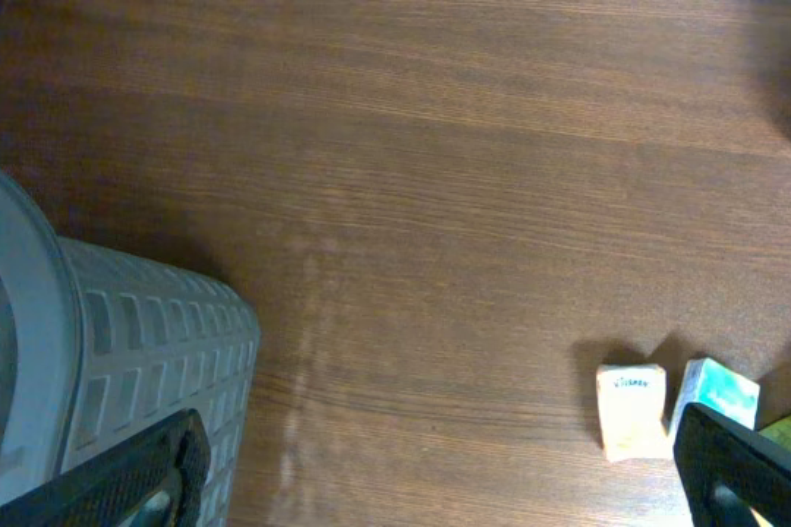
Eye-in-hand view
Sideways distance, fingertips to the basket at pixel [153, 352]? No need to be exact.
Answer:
The lateral move that lines the hand up with the basket at pixel [153, 352] is 15 cm to the left.
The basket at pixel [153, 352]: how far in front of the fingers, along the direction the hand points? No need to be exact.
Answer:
Depth-wise, along the approach, the basket at pixel [153, 352] lies in front of the fingers by 13 cm.
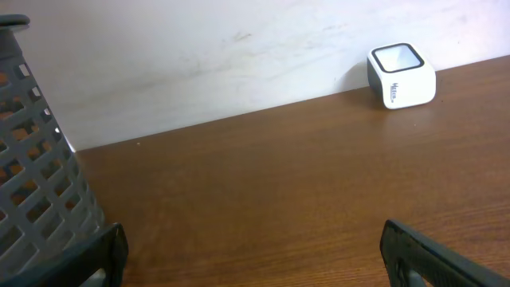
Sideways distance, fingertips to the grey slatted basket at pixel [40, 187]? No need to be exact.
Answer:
The lateral move that lines the hand up with the grey slatted basket is 21 cm to the left.
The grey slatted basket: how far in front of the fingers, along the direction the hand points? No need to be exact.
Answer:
Depth-wise, along the approach, the grey slatted basket lies in front of the fingers by 13 cm.
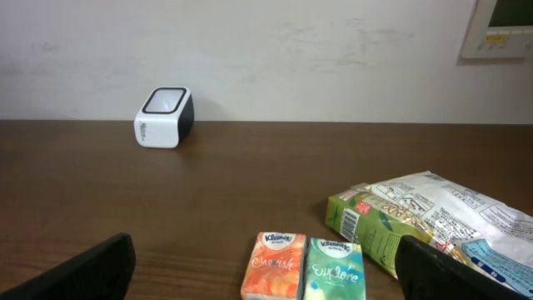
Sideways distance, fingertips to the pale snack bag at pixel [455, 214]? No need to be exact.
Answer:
The lateral move that lines the hand up with the pale snack bag is 20 cm to the right.
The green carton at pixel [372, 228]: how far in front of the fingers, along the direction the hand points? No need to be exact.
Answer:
Depth-wise, along the approach, the green carton lies in front of the fingers by 14 cm.
